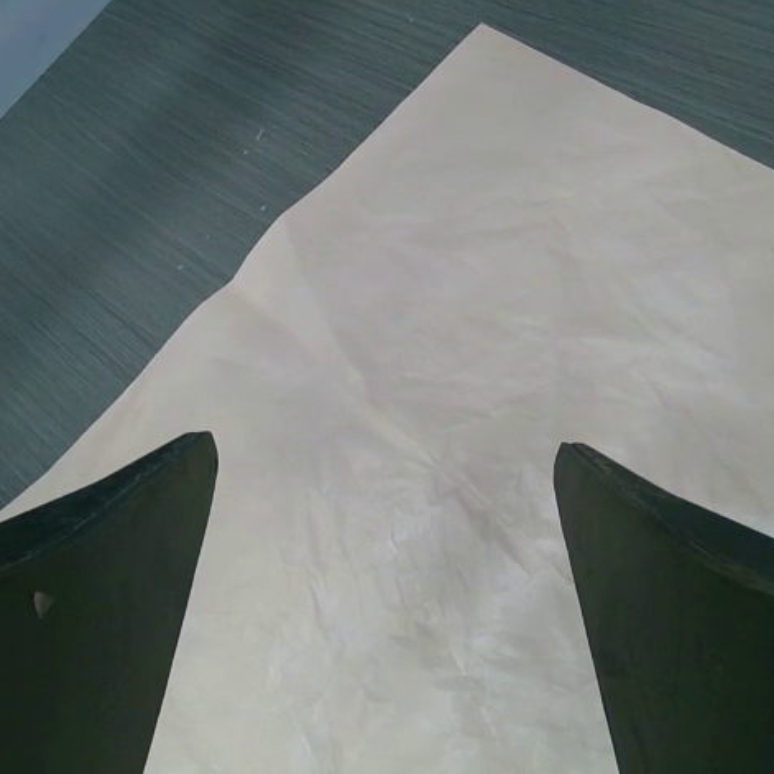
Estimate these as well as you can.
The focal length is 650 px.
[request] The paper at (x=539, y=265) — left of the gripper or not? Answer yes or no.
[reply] no
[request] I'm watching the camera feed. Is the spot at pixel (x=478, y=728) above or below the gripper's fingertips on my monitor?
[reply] below
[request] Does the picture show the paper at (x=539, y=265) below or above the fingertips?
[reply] above
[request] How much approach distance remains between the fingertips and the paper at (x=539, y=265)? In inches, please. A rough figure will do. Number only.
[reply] 9
